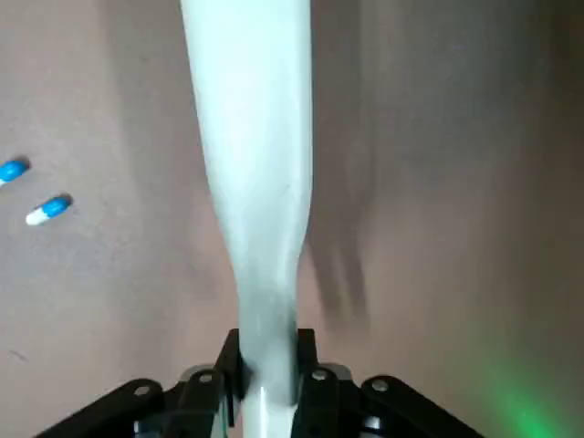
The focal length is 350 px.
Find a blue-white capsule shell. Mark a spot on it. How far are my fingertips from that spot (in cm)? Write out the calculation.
Where the fingertips would meet: pixel (273, 344), depth ≈ 15.6 cm
Blue-white capsule shell: pixel (53, 207), depth ≈ 17.2 cm
Forward = object depth − fingertip depth = 17.2 − 15.6 = 1.6 cm
Right of the fingertips ≈ -10.9 cm
Down from the fingertips ≈ -6.1 cm
Total distance = √(forward² + right² + down²) = √(1.6² + (-10.9)² + (-6.1)²) = 12.6 cm
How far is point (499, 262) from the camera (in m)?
0.23
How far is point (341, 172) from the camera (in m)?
0.18
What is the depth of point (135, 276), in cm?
19.7
